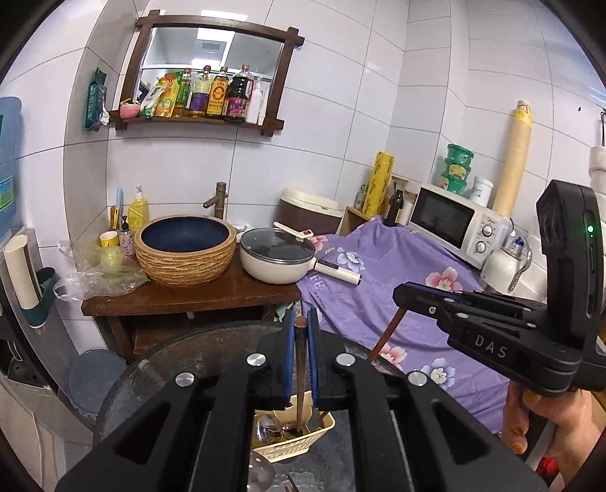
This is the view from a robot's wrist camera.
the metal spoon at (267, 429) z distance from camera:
0.24 meters
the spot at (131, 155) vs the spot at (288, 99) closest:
the spot at (131, 155)
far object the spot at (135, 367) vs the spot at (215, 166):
the spot at (215, 166)
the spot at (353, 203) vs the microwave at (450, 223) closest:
the microwave at (450, 223)
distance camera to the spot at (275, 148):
1.02 meters
